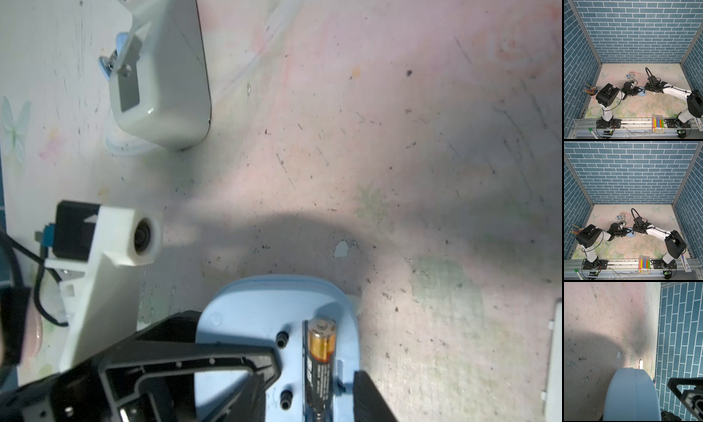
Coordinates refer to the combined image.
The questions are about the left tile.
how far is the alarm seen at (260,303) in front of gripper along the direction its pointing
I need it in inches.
1.7 in

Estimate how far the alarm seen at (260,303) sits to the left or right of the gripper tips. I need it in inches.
Left: 0.9 in

